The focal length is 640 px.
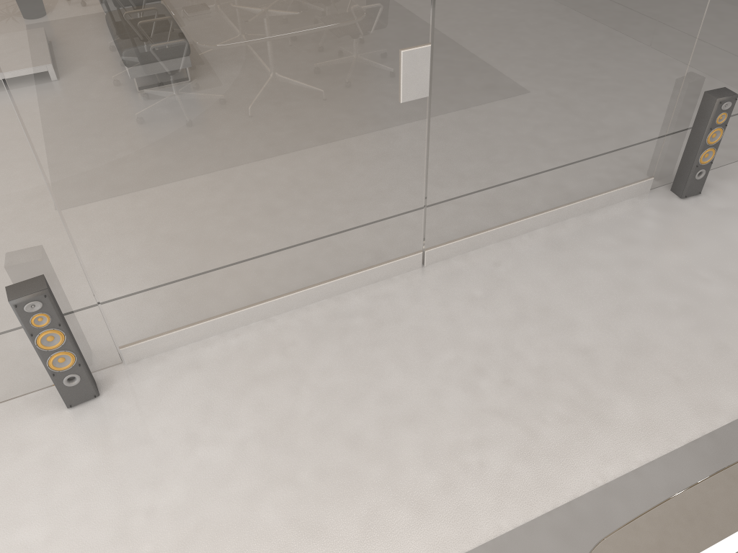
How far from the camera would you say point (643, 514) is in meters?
1.82

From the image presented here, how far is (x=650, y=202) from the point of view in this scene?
4170mm

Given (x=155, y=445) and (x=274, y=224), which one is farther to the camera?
(x=274, y=224)

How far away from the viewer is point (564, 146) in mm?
3650

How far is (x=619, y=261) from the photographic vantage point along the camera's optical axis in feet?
12.3

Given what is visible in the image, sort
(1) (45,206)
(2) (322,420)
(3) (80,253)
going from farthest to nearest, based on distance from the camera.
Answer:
(2) (322,420)
(3) (80,253)
(1) (45,206)

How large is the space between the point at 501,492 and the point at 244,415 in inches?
47.6

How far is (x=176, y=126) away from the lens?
102 inches

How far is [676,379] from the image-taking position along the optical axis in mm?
3083

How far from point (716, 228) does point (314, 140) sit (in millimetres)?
2632

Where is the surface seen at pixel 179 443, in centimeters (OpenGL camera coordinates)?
(-86, -75, -288)

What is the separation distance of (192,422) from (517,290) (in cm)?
186

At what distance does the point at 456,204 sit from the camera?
11.7 ft

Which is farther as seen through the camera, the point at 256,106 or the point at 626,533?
the point at 256,106

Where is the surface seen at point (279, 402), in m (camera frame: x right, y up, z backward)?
(-0.43, -0.60, -3.04)

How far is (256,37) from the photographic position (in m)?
2.52

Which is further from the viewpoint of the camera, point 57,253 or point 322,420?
point 322,420

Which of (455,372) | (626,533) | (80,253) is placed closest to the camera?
(626,533)

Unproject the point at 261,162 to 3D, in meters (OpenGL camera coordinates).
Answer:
(-0.48, 0.51, -2.87)

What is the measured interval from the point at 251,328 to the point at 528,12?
2088mm

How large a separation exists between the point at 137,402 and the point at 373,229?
1462mm

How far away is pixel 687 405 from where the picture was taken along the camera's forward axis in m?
2.97

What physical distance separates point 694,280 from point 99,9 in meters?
3.24
